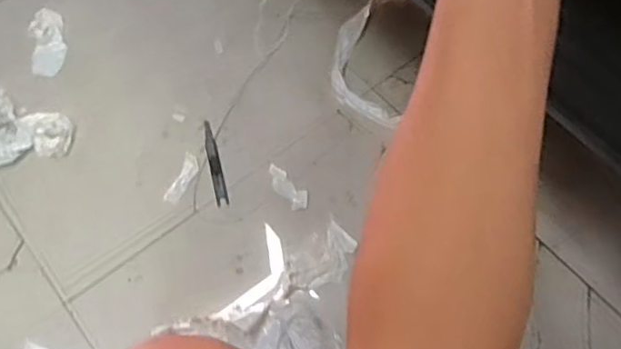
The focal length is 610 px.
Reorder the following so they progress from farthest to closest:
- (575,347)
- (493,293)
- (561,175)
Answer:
(561,175), (575,347), (493,293)

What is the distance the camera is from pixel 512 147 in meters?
0.293

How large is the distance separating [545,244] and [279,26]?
1.919 ft

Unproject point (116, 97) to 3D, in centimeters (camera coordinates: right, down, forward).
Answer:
(-33.7, -13.4, 104.5)

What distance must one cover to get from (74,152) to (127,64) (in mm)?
197

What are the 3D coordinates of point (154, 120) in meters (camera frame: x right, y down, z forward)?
(-0.266, -0.092, 1.023)

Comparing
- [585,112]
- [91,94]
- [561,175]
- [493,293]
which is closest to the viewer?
[493,293]

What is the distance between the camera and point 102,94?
1.048 m

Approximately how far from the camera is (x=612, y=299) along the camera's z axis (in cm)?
88.0

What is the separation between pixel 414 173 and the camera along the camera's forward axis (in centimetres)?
29.1

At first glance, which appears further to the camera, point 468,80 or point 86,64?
point 86,64

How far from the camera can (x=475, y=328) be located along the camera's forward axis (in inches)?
11.18

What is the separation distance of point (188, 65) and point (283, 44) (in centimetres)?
17.3

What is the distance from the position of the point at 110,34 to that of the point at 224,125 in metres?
0.298

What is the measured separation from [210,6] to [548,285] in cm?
74.8

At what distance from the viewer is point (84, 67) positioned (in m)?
1.075

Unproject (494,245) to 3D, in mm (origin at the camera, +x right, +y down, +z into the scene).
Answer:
(87, 34, 291)

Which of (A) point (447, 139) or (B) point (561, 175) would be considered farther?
(B) point (561, 175)

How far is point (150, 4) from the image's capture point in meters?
1.131

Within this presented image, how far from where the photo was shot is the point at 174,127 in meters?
1.016

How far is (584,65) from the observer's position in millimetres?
576

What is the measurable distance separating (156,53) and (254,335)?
1.820 feet

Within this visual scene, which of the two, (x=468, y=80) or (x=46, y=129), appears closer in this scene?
(x=468, y=80)
